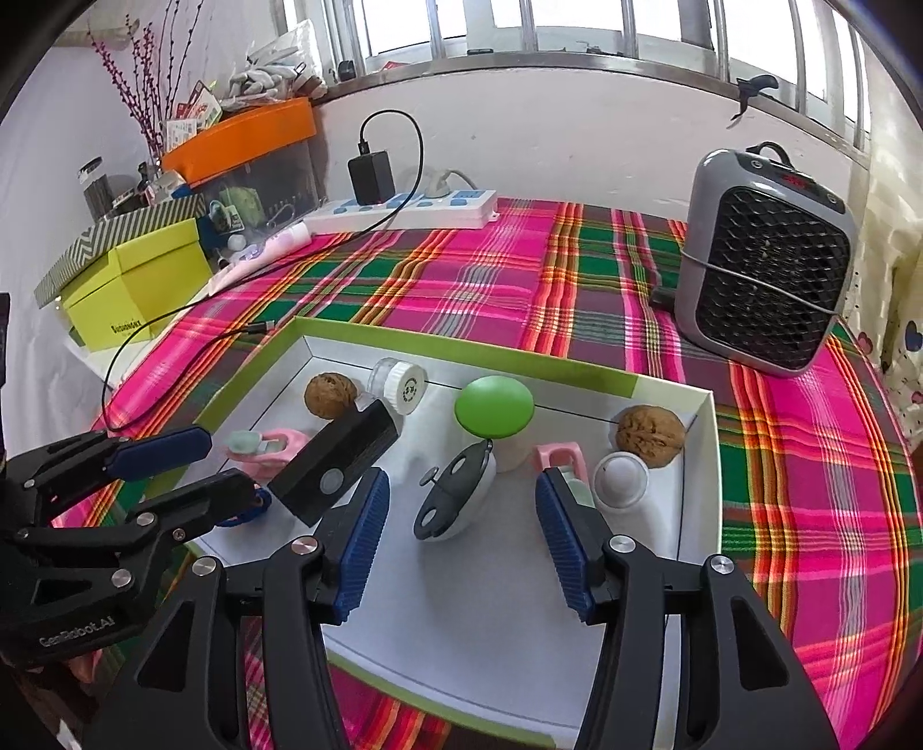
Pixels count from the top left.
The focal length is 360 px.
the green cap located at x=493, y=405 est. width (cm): 3.3
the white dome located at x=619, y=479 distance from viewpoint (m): 0.126
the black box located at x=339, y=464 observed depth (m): 0.148
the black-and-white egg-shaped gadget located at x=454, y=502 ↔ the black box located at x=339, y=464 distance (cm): 5.7
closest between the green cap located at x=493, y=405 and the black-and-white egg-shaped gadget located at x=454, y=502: black-and-white egg-shaped gadget
